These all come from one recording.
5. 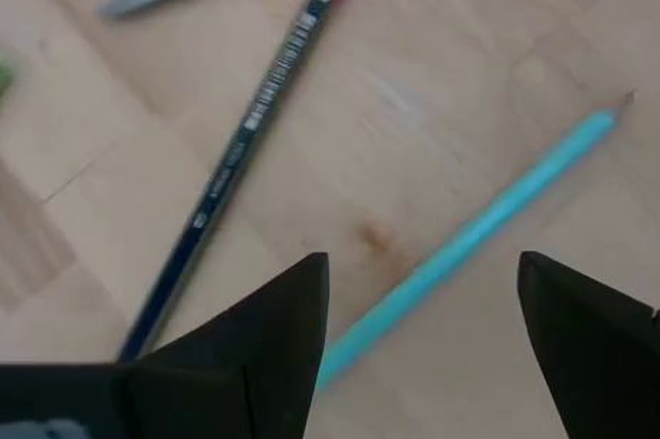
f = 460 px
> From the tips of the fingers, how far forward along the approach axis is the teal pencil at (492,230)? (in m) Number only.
0.033
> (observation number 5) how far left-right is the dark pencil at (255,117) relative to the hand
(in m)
left 0.049
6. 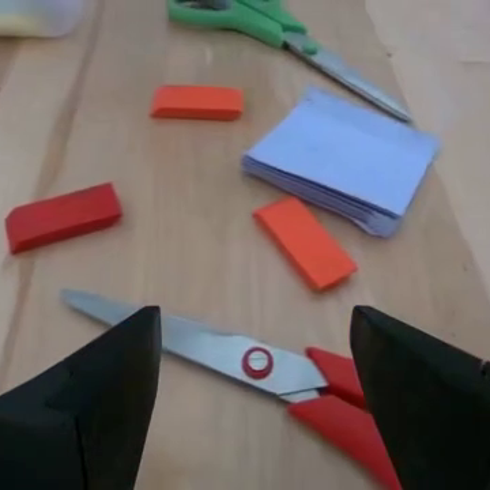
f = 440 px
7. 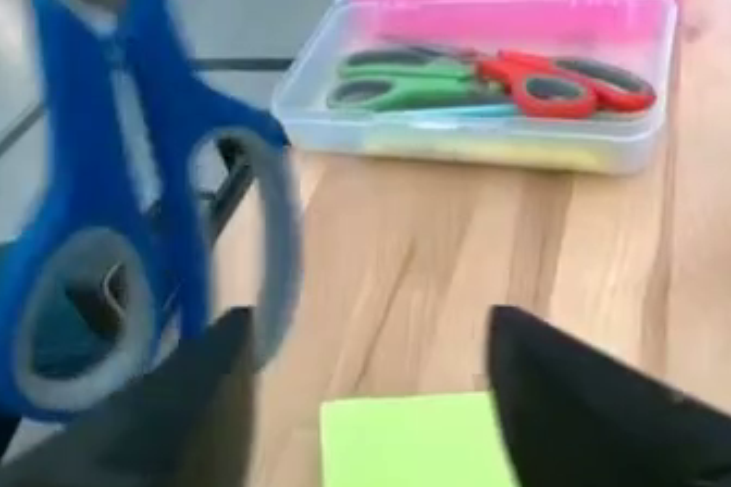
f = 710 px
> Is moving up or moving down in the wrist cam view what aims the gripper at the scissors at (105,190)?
up
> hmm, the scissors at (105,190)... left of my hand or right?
left
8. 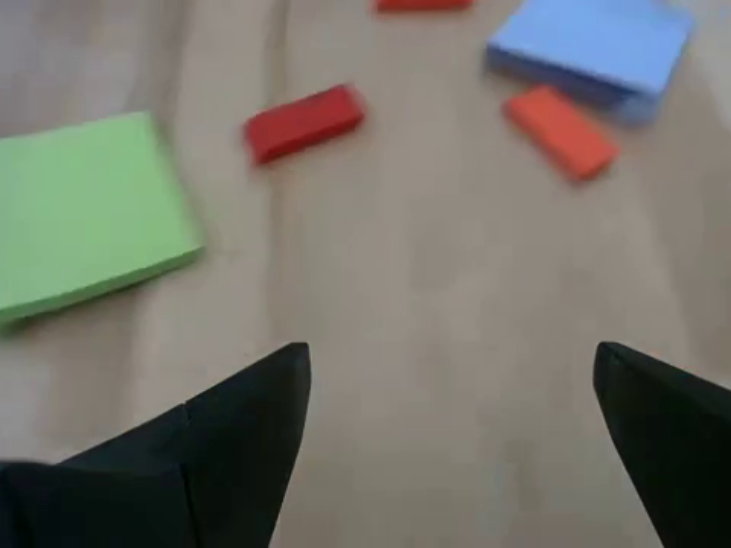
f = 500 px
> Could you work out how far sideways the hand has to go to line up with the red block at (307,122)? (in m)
left 0.050
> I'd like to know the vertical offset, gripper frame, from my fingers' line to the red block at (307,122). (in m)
up 0.044
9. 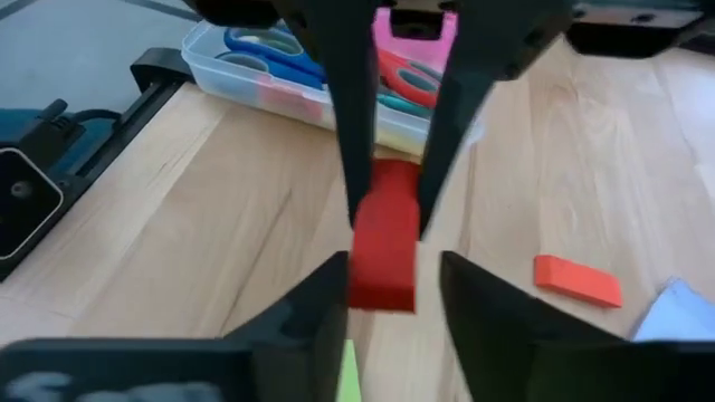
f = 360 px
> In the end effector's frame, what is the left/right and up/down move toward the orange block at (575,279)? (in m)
right 0.119 and down 0.062
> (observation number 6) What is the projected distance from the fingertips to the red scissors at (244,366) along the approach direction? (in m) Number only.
0.033
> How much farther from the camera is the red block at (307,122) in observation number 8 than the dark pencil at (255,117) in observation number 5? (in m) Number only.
0.056
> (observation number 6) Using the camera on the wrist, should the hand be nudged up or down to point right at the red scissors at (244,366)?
down
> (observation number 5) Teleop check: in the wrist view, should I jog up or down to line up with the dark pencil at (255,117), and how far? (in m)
up 0.027
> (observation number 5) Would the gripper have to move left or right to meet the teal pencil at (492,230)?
right
